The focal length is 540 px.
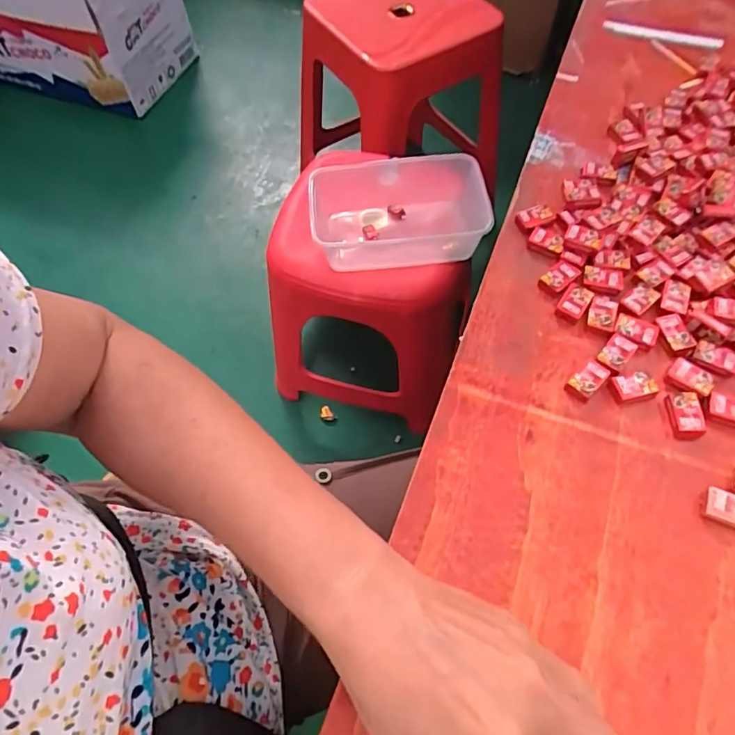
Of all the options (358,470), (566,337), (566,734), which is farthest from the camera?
(358,470)

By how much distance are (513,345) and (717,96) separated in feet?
0.951

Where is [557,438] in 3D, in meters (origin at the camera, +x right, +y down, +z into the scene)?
(0.114, 0.043, 0.326)

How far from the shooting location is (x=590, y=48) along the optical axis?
0.501m

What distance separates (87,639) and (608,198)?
1.364 ft

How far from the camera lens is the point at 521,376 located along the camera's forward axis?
34.6 centimetres

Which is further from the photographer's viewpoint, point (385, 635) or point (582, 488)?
point (582, 488)

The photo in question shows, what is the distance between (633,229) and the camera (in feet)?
1.258

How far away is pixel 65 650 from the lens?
200 mm

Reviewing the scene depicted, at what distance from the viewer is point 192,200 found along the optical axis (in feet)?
4.350

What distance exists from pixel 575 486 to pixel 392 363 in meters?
0.728

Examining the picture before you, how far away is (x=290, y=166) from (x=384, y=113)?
12.42 inches

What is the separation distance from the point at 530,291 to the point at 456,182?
0.457m

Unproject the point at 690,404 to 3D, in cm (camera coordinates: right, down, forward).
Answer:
(19.2, 2.2, 32.4)

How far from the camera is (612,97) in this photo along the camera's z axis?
0.463 m

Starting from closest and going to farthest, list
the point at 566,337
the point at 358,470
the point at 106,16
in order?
1. the point at 566,337
2. the point at 358,470
3. the point at 106,16

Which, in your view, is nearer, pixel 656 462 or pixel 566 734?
pixel 566 734

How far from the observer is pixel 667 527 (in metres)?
0.299

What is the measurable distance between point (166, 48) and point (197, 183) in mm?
316

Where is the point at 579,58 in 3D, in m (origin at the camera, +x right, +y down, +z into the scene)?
(0.193, -0.281, 0.494)

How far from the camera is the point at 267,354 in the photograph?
121.5cm

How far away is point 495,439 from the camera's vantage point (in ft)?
1.075
